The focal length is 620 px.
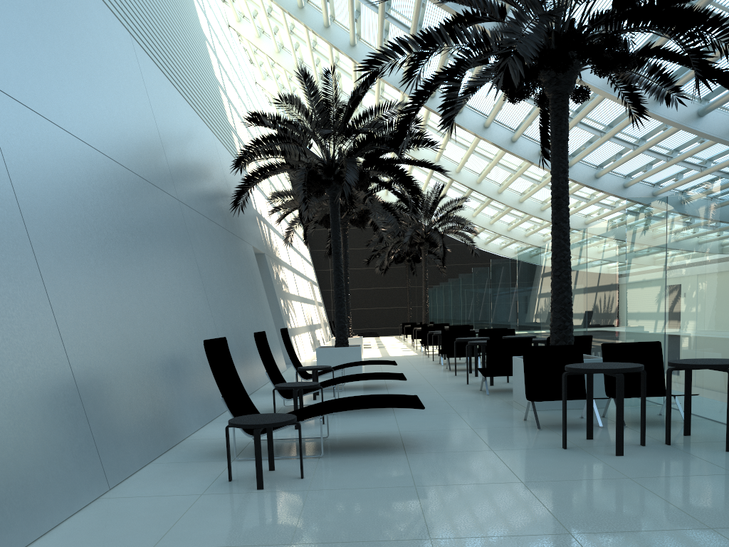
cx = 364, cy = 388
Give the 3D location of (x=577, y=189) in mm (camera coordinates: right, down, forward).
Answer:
(7306, -6824, 21267)

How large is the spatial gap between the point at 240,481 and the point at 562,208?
228 inches

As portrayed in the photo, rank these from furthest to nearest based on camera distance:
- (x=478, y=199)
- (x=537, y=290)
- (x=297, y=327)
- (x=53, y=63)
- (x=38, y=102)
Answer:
(x=478, y=199), (x=297, y=327), (x=537, y=290), (x=53, y=63), (x=38, y=102)

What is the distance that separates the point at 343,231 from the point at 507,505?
16515mm

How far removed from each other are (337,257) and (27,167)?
9.27 m

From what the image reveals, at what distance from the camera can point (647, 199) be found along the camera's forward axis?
7.75 m

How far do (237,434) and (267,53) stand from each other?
74.1 feet

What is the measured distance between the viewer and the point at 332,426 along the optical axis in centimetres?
749

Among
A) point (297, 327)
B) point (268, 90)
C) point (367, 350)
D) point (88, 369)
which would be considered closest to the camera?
point (88, 369)

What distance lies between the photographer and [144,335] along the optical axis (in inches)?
262

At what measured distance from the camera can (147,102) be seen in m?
9.27

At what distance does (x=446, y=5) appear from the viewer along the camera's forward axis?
13.2 meters

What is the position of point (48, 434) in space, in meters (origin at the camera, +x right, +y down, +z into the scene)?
(-2.21, 0.31, 4.34)

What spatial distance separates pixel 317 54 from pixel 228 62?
10.4 ft

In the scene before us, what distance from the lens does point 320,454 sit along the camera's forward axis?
6.06m

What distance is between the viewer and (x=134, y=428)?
5.78 m

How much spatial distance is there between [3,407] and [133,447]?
5.92ft

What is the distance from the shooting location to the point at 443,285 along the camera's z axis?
27511 millimetres

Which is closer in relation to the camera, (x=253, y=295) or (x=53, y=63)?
(x=53, y=63)

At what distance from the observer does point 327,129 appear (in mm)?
11923

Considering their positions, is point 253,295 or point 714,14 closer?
point 714,14

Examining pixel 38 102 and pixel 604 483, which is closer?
pixel 604 483

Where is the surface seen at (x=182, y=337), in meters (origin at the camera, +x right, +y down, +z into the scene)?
(-2.34, -0.66, 7.97)
